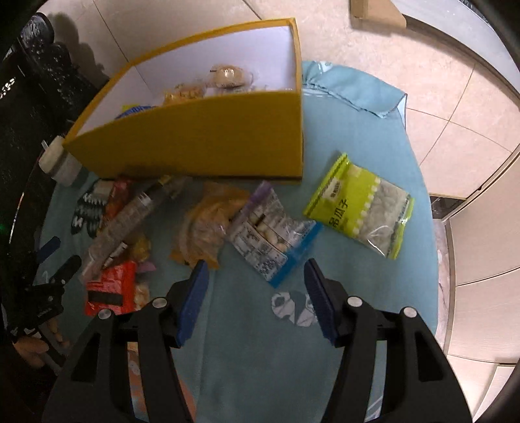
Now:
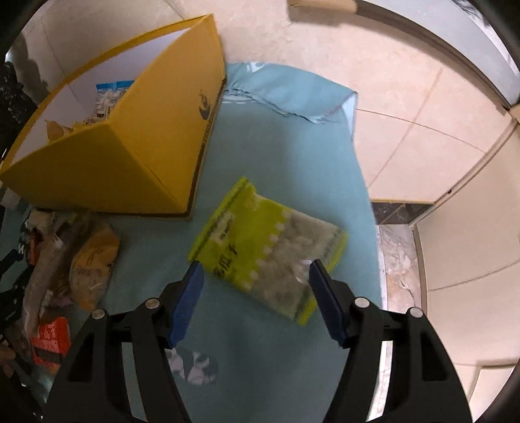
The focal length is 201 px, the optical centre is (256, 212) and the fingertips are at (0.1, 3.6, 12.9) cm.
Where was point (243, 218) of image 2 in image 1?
[348, 182]
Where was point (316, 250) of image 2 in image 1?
[397, 207]
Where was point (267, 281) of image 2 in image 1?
[369, 227]
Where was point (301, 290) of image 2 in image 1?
[389, 236]
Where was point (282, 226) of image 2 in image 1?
[376, 189]
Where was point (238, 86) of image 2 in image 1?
[314, 81]
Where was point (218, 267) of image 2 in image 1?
[333, 217]
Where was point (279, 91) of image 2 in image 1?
[350, 89]
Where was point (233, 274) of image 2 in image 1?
[345, 222]
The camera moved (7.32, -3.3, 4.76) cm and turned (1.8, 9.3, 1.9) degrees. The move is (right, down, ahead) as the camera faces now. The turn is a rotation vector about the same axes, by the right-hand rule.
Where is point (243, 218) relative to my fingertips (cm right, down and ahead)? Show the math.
Match in image 1: (348, 182)
Lens distortion: too large to triangulate
Estimated depth ≈ 16.2 cm
Right of the camera = (x − centre x) × depth / focal length = (243 − 256) × 16.2 / 201 = -1.0 cm
Down from the camera = (y − centre y) × depth / focal length = (218 − 212) × 16.2 / 201 = 0.5 cm
Offset = (right, down, depth) − fingertips = (-1.0, 0.5, 16.2) − (0.1, 3.6, 12.9) = (-1.1, -3.1, 3.3) cm
Between the fingers? no
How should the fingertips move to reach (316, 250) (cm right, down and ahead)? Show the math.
Match in image 1: (397, 207)
Lens distortion: too large to triangulate
Estimated depth ≈ 15.4 cm
Right of the camera = (x − centre x) × depth / focal length = (316 − 256) × 15.4 / 201 = 4.6 cm
Down from the camera = (y − centre y) × depth / focal length = (250 − 212) × 15.4 / 201 = 2.9 cm
Offset = (right, down, depth) − fingertips = (4.6, 2.9, 15.4) − (0.1, 3.6, 12.9) = (4.5, -0.7, 2.5) cm
Between the fingers? no
